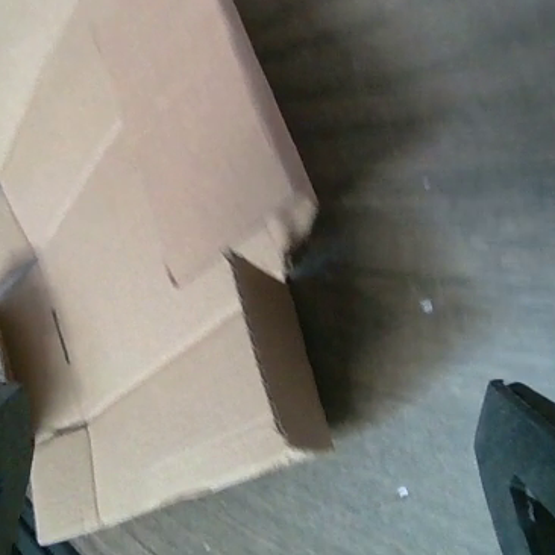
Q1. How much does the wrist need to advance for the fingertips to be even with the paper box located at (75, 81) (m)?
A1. 0.180 m

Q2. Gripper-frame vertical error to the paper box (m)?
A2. 0.011 m up

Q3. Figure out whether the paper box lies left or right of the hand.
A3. Left

